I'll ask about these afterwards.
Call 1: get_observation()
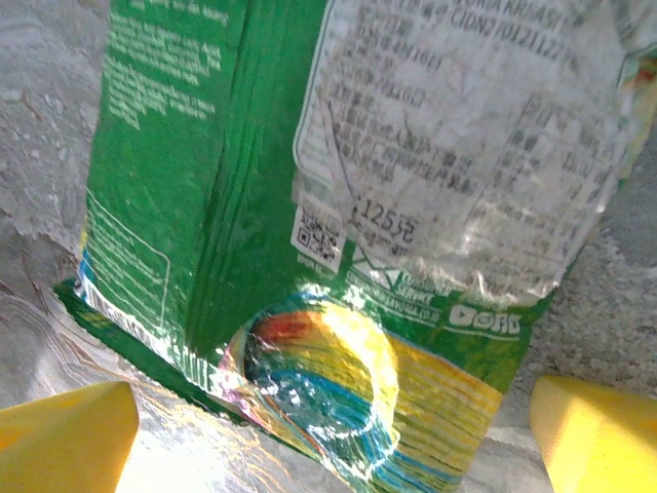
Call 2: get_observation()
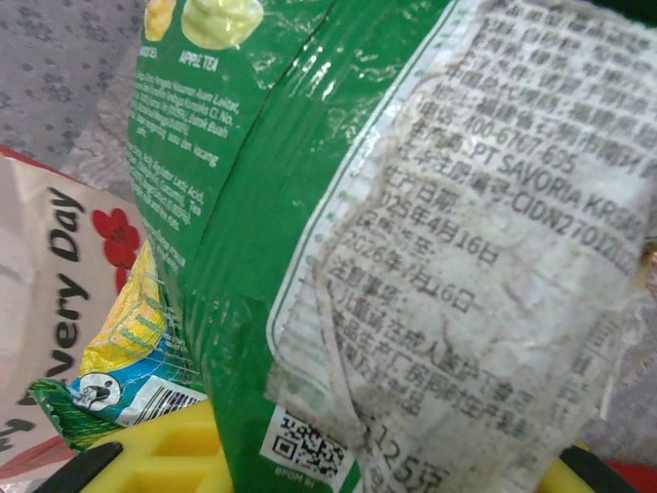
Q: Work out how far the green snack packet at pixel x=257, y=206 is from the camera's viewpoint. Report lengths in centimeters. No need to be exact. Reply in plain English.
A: The camera is 5 cm from the green snack packet at pixel x=257, y=206.
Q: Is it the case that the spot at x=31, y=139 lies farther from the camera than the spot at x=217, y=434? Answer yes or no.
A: yes
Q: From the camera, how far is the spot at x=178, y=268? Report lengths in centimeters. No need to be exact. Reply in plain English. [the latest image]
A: Depth: 6 cm.
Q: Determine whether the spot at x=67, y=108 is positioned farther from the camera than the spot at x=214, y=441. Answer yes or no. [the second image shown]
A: yes
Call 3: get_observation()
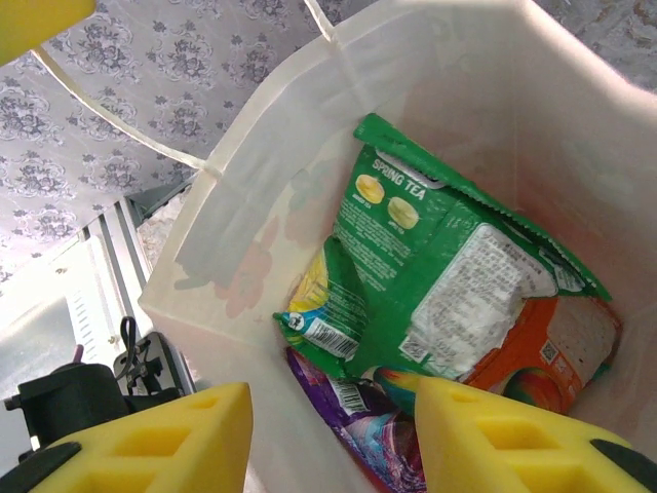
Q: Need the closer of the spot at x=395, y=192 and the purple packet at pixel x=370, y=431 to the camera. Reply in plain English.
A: The spot at x=395, y=192, I think.
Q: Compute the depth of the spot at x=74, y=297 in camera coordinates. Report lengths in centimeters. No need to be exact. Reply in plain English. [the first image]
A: Estimated at 12 cm.
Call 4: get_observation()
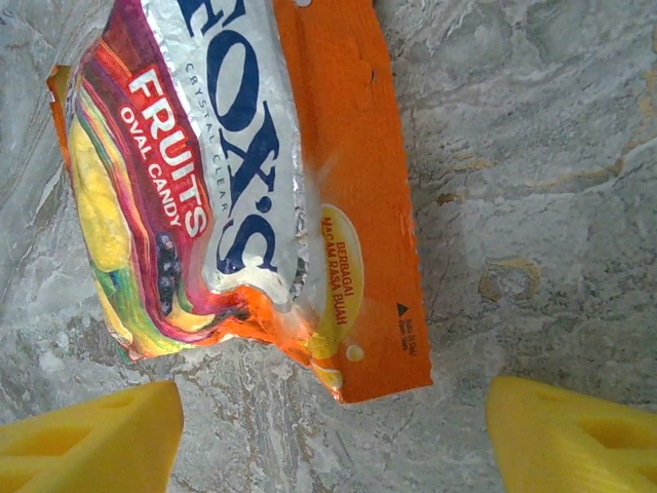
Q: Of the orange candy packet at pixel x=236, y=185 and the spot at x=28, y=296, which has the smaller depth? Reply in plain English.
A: Going with the orange candy packet at pixel x=236, y=185.
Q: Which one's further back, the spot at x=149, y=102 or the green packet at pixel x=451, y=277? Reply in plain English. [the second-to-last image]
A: The spot at x=149, y=102 is farther.
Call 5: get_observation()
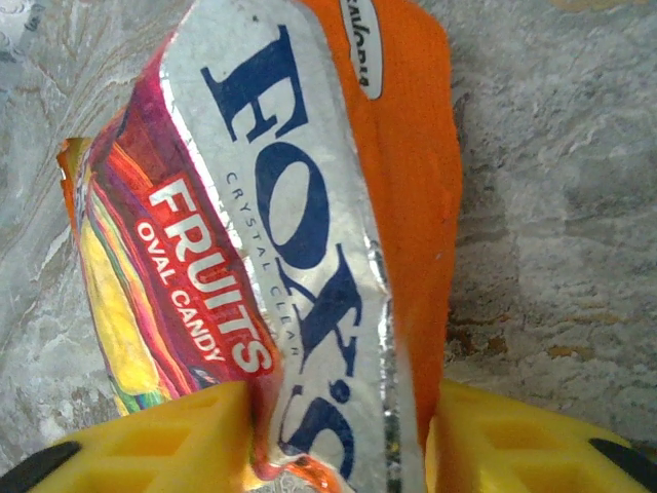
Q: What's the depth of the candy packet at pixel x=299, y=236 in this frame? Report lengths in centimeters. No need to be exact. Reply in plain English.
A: I'd estimate 7 cm.
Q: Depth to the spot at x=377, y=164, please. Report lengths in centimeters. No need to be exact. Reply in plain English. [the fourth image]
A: The camera is 9 cm from the spot at x=377, y=164.
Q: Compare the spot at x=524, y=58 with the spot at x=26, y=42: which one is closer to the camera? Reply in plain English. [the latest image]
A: That's the spot at x=524, y=58.
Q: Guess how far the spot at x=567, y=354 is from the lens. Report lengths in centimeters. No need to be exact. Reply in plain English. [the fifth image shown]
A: Maybe 8 cm.
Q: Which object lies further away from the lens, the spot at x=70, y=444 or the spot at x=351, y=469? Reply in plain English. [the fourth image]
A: The spot at x=351, y=469 is deeper.
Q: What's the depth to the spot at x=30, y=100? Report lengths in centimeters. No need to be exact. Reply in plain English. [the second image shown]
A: That's 59 cm.
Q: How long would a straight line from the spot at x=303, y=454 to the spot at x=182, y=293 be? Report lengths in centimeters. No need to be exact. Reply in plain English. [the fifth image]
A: Approximately 4 cm.
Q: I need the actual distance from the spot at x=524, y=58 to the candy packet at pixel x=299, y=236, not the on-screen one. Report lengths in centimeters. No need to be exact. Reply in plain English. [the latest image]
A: It's about 6 cm.
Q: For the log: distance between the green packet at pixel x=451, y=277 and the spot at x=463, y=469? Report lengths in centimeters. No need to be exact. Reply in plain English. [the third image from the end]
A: 12 cm or so.
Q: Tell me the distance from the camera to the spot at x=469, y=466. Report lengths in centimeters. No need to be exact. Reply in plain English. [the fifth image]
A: Around 7 cm.
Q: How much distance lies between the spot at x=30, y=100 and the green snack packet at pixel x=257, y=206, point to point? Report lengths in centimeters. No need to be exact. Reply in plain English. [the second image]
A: The distance is about 72 cm.
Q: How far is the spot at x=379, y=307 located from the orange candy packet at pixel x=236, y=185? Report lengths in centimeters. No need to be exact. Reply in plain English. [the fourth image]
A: I get 4 cm.
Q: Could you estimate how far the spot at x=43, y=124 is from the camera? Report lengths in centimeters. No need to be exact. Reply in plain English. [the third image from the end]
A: Its depth is about 44 cm.
